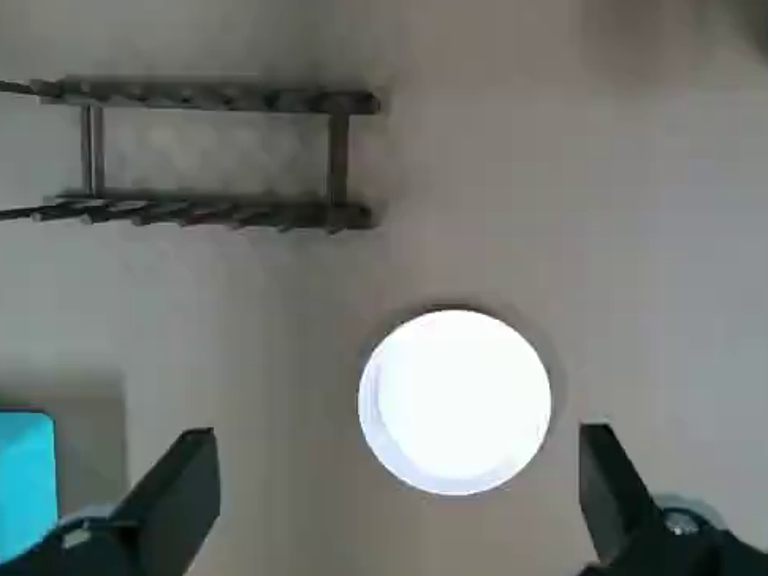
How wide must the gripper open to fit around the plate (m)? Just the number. 0.185
